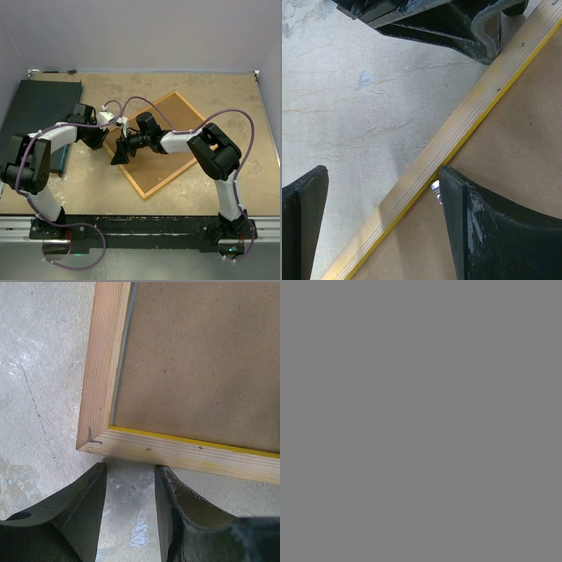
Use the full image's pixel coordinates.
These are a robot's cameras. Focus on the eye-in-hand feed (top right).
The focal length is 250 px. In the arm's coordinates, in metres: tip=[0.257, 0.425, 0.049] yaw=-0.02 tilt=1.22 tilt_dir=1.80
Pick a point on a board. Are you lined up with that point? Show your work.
Board: pixel (553, 128)
Going straight down, the gripper lands at: (402, 174)
Gap right in the picture ≈ 0.087 m
Gap up in the picture ≈ 0.018 m
Picture right, in the arm's axes = (cos(yaw), sin(yaw)) = (cos(-0.02), sin(-0.02)) = (1.000, -0.020)
Picture up, in the arm's axes = (-sin(yaw), cos(yaw)) = (0.020, 1.000)
Move = gap right · picture right + gap up · picture up = 0.087 · (1.000, -0.020) + 0.018 · (0.020, 1.000) = (0.087, 0.016) m
Goal = tip + move = (0.257, 0.425) + (0.087, 0.016) = (0.344, 0.441) m
Length of the move = √(0.087² + 0.016²) = 0.088 m
Lined up (within 0.02 m)? 0.088 ≥ 0.02, so no
